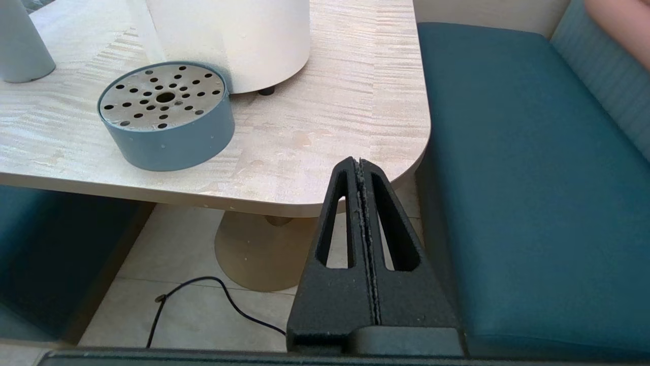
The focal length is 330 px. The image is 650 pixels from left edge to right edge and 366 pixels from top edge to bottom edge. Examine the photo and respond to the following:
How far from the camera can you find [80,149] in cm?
34.4

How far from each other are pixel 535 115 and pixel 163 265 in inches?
46.88

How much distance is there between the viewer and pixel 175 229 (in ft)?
3.68

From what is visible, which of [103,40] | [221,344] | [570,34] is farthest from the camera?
[570,34]

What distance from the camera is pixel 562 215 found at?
2.182 feet

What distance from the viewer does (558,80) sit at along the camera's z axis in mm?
1017

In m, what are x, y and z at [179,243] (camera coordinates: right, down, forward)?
(-0.489, 0.197, 1.085)

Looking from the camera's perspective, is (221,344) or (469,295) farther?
(221,344)

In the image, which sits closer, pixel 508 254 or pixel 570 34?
pixel 508 254

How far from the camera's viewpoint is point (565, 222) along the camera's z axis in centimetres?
65.3

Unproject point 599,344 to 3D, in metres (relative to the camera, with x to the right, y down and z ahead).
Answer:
(0.439, 0.258, 0.517)

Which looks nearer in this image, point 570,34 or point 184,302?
point 184,302

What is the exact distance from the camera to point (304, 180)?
1.031 feet

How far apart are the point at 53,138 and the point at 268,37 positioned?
261mm

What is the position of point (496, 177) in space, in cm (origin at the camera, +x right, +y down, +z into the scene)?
(38.6, -1.4, 73.4)

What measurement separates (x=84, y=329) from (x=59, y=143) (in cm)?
77.7

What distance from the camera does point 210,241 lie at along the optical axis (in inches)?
42.87

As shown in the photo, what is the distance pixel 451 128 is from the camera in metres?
0.85

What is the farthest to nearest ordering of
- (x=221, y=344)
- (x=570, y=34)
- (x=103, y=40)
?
(x=570, y=34), (x=221, y=344), (x=103, y=40)

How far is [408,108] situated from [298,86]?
5.59 inches

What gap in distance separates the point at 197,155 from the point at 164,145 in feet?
0.11

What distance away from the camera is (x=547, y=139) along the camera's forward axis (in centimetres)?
82.9

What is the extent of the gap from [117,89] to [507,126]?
877 mm
